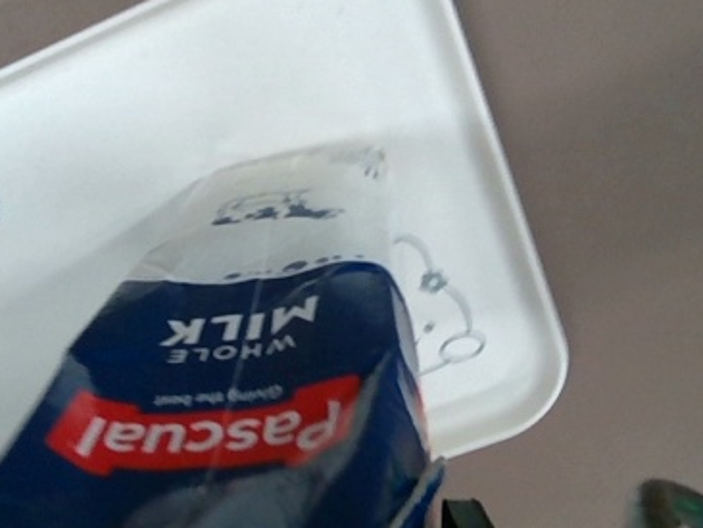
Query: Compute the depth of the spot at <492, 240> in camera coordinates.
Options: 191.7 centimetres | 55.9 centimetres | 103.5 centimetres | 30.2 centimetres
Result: 30.2 centimetres
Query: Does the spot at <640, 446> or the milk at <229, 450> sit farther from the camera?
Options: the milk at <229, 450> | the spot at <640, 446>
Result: the spot at <640, 446>
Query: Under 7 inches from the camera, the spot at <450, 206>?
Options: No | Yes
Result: No
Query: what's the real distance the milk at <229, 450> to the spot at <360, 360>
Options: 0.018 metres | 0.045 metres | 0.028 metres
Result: 0.028 metres
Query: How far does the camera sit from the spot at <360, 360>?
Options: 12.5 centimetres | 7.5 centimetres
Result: 12.5 centimetres
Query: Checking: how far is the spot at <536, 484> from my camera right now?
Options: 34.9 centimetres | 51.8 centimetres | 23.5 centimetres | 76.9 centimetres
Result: 34.9 centimetres
